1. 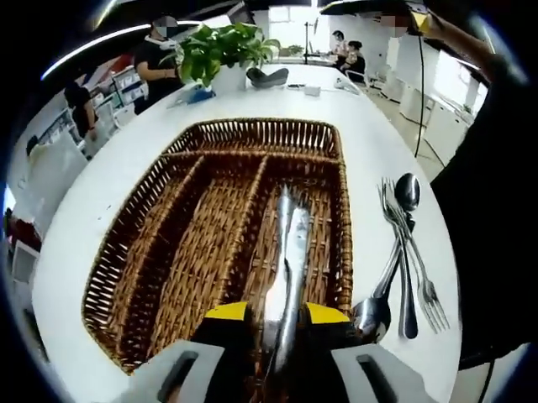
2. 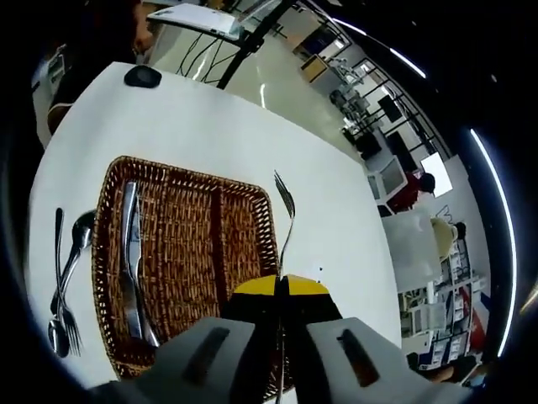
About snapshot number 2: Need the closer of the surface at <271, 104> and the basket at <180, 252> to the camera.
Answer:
The basket at <180, 252>
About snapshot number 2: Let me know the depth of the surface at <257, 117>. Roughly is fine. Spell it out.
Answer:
Forty-seven centimetres
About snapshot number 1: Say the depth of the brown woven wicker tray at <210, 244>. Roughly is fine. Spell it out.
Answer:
Eighteen centimetres
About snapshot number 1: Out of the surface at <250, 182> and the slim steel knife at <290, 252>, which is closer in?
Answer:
The slim steel knife at <290, 252>
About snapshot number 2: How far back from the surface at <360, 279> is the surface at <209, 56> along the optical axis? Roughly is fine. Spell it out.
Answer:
One hundred forty-two centimetres
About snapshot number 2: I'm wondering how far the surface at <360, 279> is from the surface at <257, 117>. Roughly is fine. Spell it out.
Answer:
Fifty-eight centimetres
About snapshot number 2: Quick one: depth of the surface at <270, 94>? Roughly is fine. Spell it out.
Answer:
Two hundred forty-four centimetres
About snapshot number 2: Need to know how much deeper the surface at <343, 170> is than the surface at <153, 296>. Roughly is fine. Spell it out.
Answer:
Fifty-five centimetres
